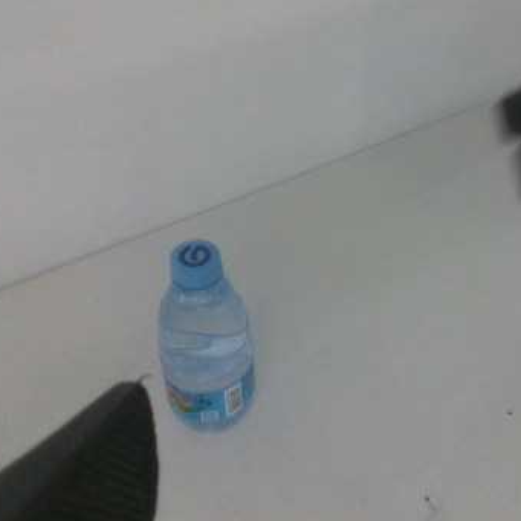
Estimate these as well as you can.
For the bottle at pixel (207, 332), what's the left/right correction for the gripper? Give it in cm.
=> Left: 9.4 cm.
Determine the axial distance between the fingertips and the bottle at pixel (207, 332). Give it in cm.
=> Approx. 30.6 cm.
